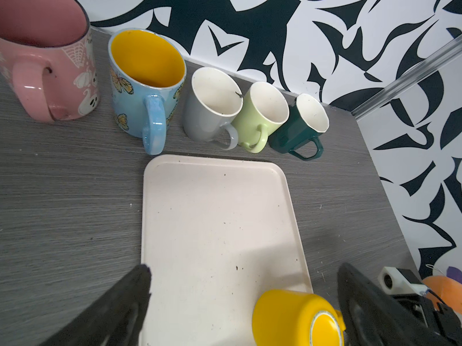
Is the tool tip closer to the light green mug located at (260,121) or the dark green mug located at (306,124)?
the light green mug

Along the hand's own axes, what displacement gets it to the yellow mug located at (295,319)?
right 64 millimetres, then down 163 millimetres, then forward 64 millimetres

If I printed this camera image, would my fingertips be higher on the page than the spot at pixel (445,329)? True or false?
true

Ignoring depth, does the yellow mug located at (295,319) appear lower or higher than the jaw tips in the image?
lower

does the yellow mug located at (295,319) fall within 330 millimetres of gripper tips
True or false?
true

